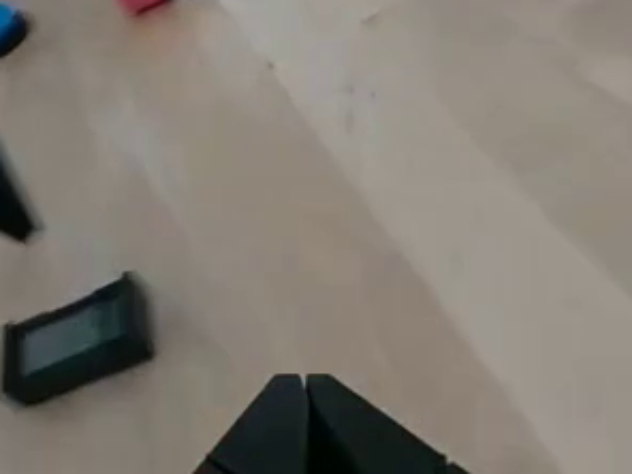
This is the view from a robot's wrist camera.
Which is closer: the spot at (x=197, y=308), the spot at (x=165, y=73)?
the spot at (x=197, y=308)

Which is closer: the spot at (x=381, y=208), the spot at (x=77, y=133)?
the spot at (x=381, y=208)

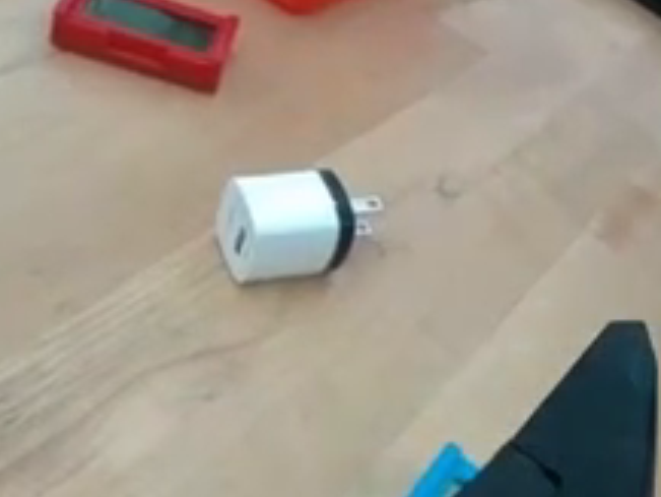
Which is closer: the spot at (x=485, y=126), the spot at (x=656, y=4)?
the spot at (x=485, y=126)

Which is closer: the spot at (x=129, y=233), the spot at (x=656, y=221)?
the spot at (x=129, y=233)

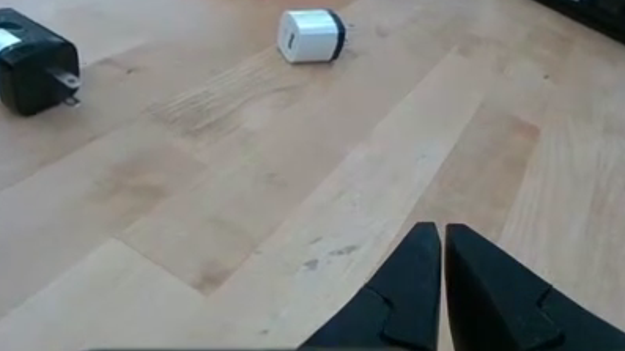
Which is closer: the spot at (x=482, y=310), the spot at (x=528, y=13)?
the spot at (x=482, y=310)

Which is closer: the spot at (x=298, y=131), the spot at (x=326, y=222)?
the spot at (x=326, y=222)

